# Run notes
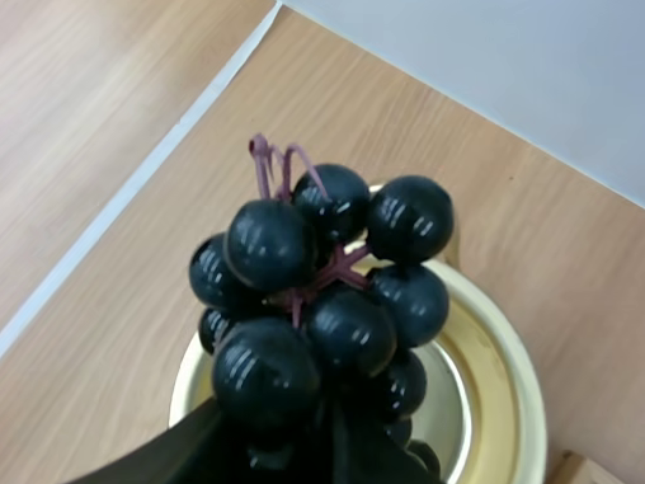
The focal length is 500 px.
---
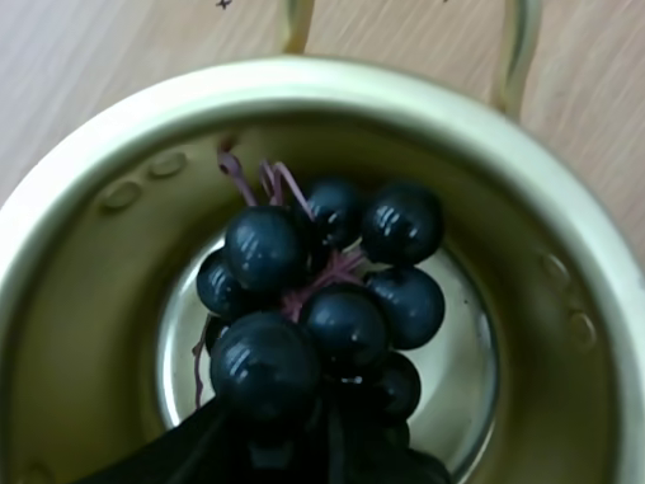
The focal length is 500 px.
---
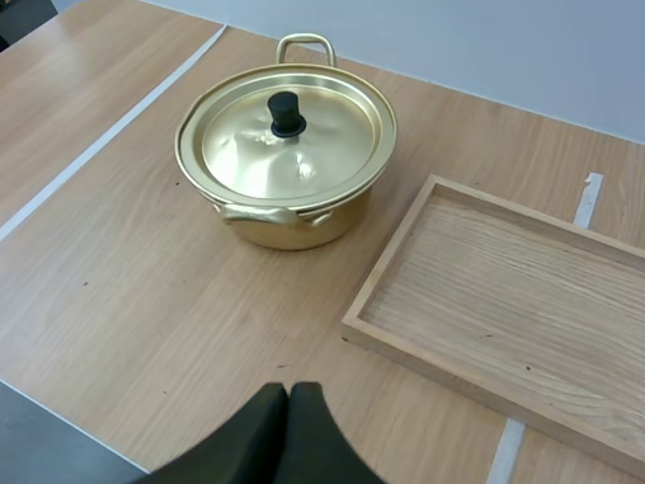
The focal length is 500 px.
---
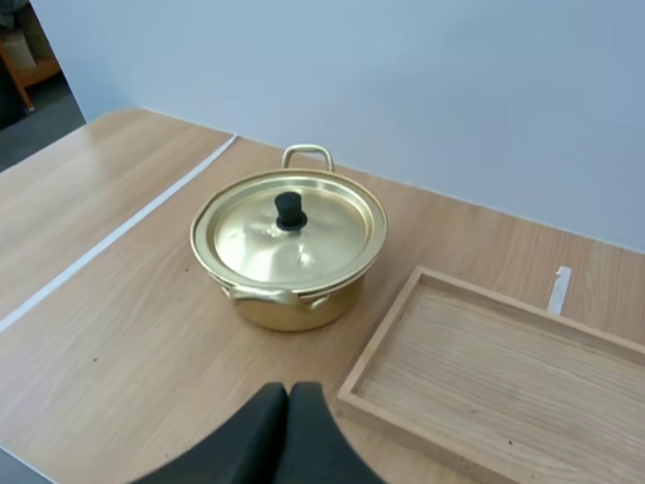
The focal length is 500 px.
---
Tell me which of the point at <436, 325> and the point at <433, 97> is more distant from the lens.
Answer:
The point at <433, 97> lies farther out.
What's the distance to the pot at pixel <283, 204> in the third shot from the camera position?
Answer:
34 centimetres or so.
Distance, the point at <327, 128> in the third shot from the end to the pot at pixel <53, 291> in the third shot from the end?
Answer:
Close to 8 centimetres.
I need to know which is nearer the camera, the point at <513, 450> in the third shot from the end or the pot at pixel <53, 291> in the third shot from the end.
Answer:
The pot at pixel <53, 291> in the third shot from the end is closer.
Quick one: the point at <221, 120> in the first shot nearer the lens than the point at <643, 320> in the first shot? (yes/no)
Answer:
No
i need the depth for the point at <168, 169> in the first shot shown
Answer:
Estimated at 35 centimetres.
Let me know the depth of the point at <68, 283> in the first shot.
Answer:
The point at <68, 283> in the first shot sits about 33 centimetres away.
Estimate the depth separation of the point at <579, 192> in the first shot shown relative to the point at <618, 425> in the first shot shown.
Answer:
I'd say 4 centimetres.
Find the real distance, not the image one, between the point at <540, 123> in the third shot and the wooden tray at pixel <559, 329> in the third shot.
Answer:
23 centimetres
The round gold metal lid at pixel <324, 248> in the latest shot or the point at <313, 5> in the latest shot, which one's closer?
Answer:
The round gold metal lid at pixel <324, 248> in the latest shot, it seems.
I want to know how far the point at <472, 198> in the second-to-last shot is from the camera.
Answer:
40 centimetres, roughly.
